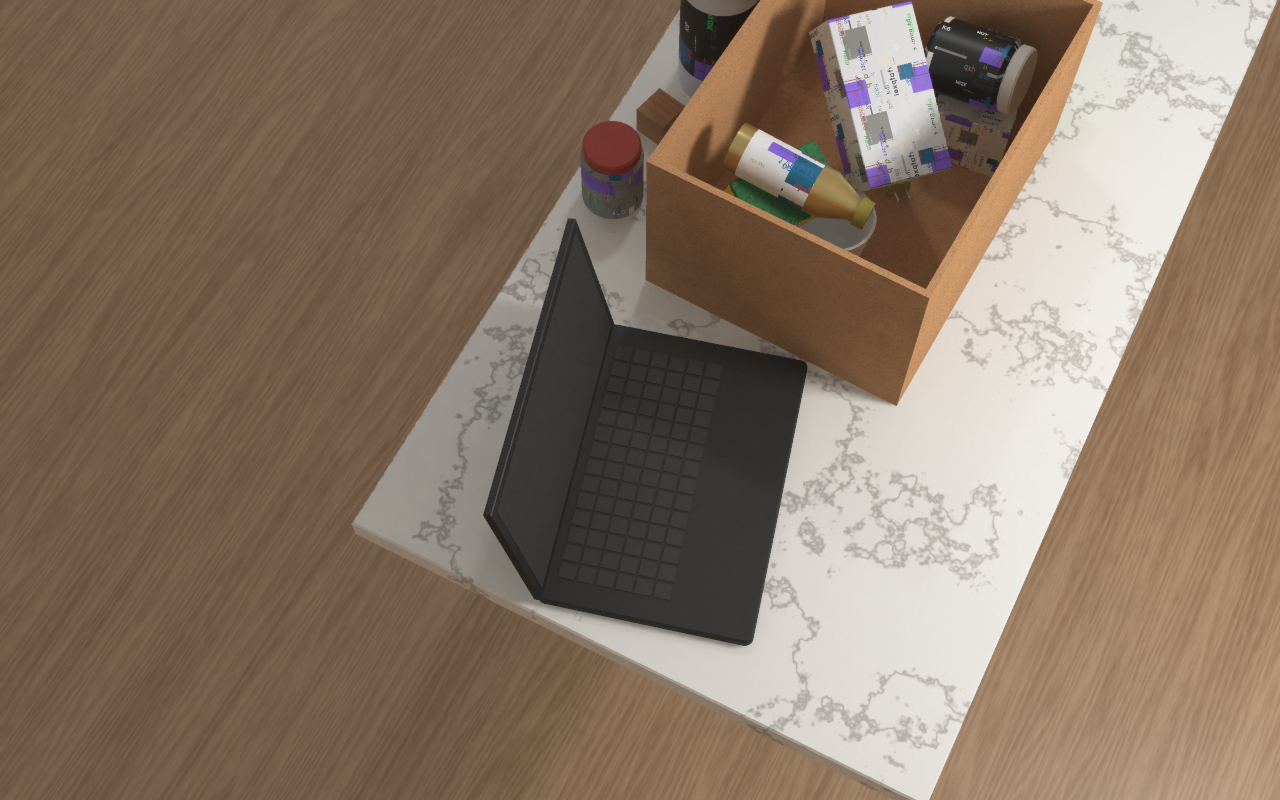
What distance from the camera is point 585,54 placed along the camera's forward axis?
2.73 m

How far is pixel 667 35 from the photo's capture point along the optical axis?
1963 millimetres

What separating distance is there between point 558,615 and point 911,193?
2.026ft

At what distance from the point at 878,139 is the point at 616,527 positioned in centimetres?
47.3

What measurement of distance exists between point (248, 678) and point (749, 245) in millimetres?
1022

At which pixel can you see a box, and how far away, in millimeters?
[880, 97], 1712 millimeters

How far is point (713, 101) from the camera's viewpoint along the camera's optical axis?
5.578ft

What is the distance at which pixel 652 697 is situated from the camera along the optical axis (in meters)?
2.25

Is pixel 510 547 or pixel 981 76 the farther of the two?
pixel 981 76

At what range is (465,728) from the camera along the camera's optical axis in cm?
222.6

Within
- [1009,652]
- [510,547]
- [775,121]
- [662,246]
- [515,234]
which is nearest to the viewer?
[510,547]

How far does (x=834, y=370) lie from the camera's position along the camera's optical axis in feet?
5.75

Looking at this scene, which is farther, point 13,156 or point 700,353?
point 13,156

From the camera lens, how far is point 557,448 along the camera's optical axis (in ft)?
5.36

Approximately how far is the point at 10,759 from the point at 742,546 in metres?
1.12

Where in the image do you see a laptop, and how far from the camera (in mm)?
[642,466], 1701 mm

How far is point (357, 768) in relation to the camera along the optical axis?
7.222 feet

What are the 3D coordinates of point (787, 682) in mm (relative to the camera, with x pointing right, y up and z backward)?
(141, -269, -1612)

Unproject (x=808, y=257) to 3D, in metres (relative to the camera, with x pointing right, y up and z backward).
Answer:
(0.160, 0.135, -1.603)
